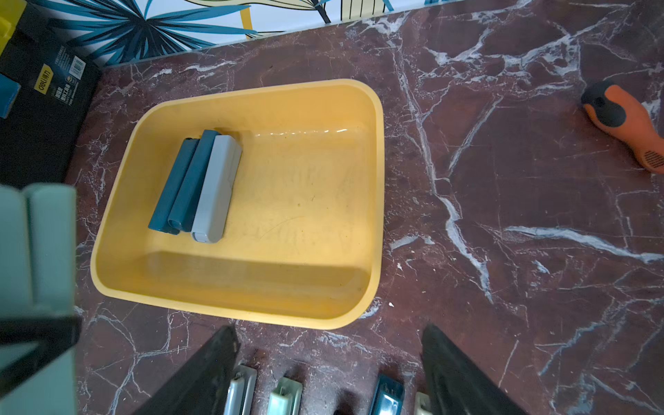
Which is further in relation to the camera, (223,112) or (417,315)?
(223,112)

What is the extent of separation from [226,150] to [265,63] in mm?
185

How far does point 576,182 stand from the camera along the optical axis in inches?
9.82

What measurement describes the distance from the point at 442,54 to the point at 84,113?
69.8cm

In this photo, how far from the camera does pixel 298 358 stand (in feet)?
0.878

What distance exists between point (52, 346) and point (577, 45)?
549mm

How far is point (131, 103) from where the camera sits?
0.474m

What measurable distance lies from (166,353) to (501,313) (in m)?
0.402

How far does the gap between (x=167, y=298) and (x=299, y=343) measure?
0.151m

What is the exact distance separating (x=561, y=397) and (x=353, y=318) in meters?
0.199

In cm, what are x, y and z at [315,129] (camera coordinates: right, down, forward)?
(-1.4, -9.9, 33.5)

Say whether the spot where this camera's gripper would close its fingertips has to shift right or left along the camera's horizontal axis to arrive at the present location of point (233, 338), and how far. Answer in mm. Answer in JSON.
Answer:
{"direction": "left", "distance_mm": 39}

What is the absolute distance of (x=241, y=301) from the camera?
0.842ft

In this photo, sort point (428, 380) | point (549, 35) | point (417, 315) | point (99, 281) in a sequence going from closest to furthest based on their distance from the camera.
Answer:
point (428, 380) → point (417, 315) → point (99, 281) → point (549, 35)

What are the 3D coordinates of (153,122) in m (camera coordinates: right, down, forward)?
(-0.255, -0.112, 0.345)

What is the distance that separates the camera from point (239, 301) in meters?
0.256

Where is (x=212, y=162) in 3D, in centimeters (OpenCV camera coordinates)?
(-15.9, -5.4, 32.6)

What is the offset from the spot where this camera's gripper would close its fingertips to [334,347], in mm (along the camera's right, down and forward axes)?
(9, 100, 166)

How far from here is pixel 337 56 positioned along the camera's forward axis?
1.236 ft

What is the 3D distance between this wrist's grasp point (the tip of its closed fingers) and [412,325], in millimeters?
193

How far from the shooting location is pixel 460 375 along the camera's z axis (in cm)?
6.8

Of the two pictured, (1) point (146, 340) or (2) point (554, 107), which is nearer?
(2) point (554, 107)

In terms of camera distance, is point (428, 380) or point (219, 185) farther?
point (219, 185)

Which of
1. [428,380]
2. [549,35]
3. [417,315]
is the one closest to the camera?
[428,380]

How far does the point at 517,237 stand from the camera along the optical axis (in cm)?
24.9

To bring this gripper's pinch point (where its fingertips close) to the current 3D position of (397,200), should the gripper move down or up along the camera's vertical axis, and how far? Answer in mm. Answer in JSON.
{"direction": "up", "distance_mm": 54}

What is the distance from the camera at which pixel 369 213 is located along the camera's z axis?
289mm
